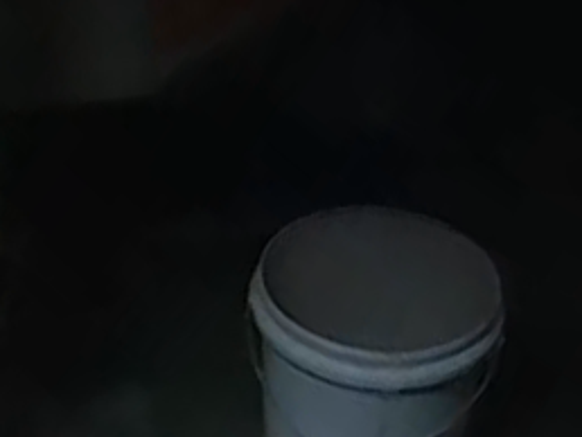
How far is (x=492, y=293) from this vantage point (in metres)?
1.625

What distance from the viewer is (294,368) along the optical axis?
1.529 m

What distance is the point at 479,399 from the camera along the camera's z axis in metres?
1.511

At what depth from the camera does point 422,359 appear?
1.462 metres

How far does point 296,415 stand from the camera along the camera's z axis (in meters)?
1.574

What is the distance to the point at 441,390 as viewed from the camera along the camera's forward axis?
148.5 cm

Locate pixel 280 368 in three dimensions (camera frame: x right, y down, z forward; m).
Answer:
(-0.013, 0.183, 1.544)

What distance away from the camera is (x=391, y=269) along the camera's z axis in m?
1.643

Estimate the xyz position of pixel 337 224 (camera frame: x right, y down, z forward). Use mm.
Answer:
(60, 8, 1649)

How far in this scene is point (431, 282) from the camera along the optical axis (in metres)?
1.631

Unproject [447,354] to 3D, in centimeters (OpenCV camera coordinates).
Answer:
(18.2, 15.9, 148.7)

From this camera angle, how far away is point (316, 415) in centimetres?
155.7
